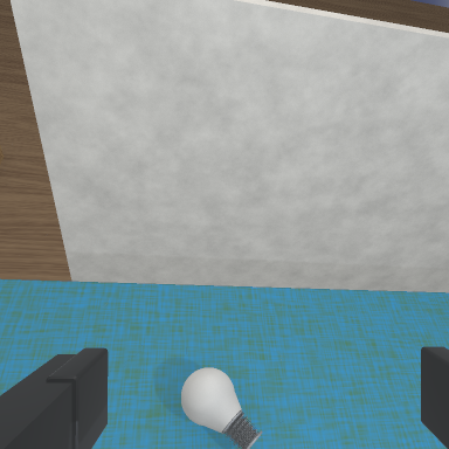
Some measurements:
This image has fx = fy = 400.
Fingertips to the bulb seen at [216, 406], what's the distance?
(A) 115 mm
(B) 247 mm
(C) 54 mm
(B)
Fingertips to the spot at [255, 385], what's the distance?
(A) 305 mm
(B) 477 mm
(A)
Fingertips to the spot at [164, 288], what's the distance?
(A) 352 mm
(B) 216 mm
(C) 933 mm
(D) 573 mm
(A)
